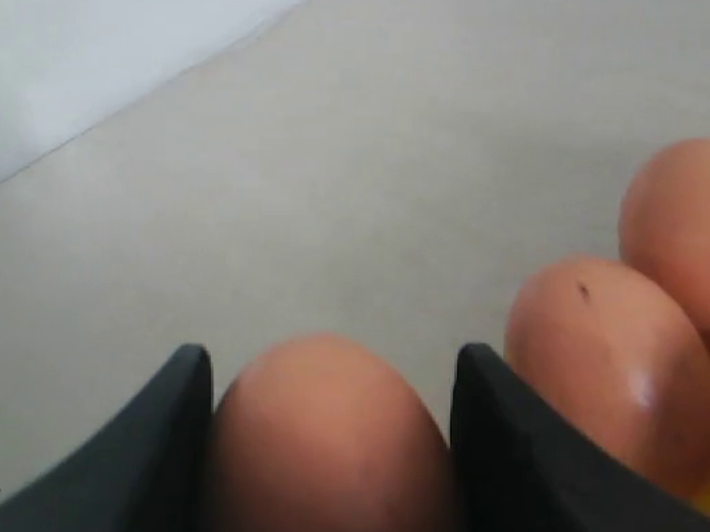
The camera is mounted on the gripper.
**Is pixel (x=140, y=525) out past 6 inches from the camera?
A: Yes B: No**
B

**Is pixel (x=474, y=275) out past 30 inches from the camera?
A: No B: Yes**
A

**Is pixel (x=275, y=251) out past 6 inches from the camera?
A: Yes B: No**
A

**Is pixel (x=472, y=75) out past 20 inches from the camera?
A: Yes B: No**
B

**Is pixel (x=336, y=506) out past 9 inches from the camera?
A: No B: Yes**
A

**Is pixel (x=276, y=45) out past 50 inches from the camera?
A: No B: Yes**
A

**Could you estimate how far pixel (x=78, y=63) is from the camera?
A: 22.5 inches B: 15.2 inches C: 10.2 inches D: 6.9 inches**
A

